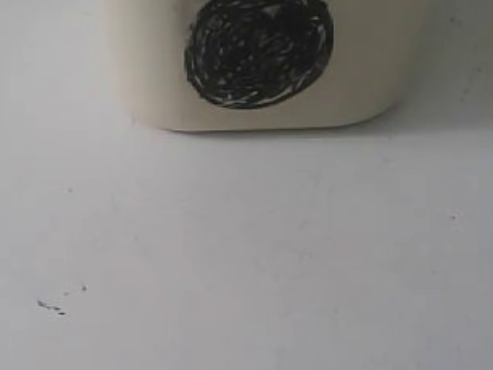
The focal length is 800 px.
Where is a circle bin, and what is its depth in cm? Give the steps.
Pixel: (384, 33)
Opposite edges: (103, 26), (422, 26)
Size in pixels = 422 - 103 = 319 px
Actual size ~ 14.4 cm
Distance from the camera = focal length * actual size / size in pixels = 800 * 14.4 / 319 = 36.1 cm
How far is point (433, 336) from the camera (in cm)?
30.0
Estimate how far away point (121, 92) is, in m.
0.40
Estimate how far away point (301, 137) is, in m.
0.40
